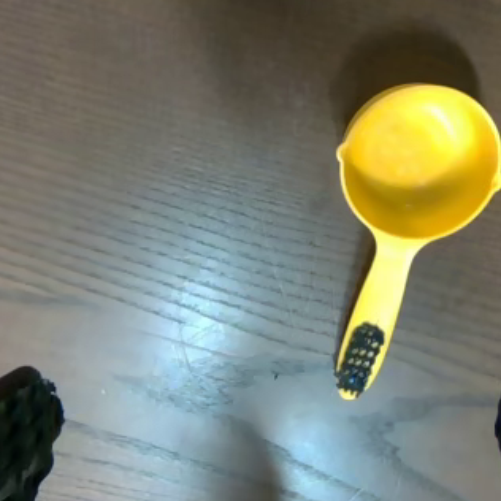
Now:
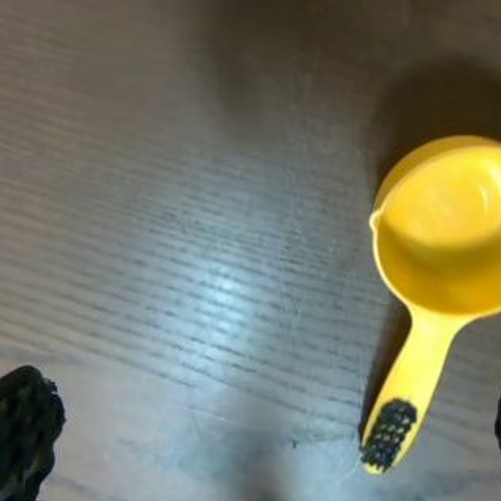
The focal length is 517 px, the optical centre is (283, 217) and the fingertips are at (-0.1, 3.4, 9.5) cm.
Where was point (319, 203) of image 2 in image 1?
[295, 150]
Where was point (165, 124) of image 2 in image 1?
[159, 80]
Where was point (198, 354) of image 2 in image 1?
[188, 291]
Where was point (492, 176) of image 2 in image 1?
[439, 115]
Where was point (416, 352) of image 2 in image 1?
[380, 276]
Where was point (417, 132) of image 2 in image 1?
[377, 84]
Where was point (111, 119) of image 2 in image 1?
[111, 77]
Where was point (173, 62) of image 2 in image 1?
[166, 26]
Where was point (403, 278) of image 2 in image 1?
[367, 206]
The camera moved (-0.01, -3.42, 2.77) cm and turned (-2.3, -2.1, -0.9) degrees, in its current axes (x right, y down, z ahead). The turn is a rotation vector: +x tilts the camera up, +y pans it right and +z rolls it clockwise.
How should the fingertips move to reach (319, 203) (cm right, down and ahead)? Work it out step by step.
In image 1: (295, 150)
Lens distortion: small
Without the rotation = (295, 150) rotated by (2.3, 2.1, 0.9) degrees = (315, 129)
Shift in y = 129 - 203 = -74 px
Pixels from centre = 129 - 217 = -88 px
Depth = (focal length * move down - pixels from centre * move ahead) / shift = (517 * (-3.42) - (-88) * 2.77) / (-74) = (-1768.14 - (-243.76)) / (-74) = -1524.38 / (-74) = 20.6 cm
Right of the camera = (x - centre x) * depth / focal length = (319 - 283) * 20.6 / 517 = 1.4 cm
Down from the camera = (y - centre y) * depth / focal length = (203 - 217) * 20.6 / 517 = -0.6 cm
From the fingertips = (right, down, depth) - fingertips = (1.4, -0.6, 20.6) - (-0.1, 3.4, 9.5) = (1.5, -4.0, 11.1) cm
Would the fingertips close on that exact spot? no
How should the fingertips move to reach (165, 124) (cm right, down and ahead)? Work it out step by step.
In image 1: (159, 80)
Lens distortion: small
Without the rotation = (159, 80) rotated by (2.3, 2.1, 0.9) degrees = (180, 57)
Shift in y = 57 - 124 = -67 px
Pixels from centre = 57 - 217 = -160 px
Depth = (focal length * move down - pixels from centre * move ahead) / shift = (517 * (-3.42) - (-160) * 2.77) / (-67) = (-1768.14 - (-443.2)) / (-67) = -1324.94 / (-67) = 19.8 cm
Right of the camera = (x - centre x) * depth / focal length = (165 - 283) * 19.8 / 517 = -4.5 cm
Down from the camera = (y - centre y) * depth / focal length = (124 - 217) * 19.8 / 517 = -3.6 cm
From the fingertips = (right, down, depth) - fingertips = (-4.5, -3.6, 19.8) - (-0.1, 3.4, 9.5) = (-4.4, -7.0, 10.3) cm
Would the fingertips close on that exact spot? no
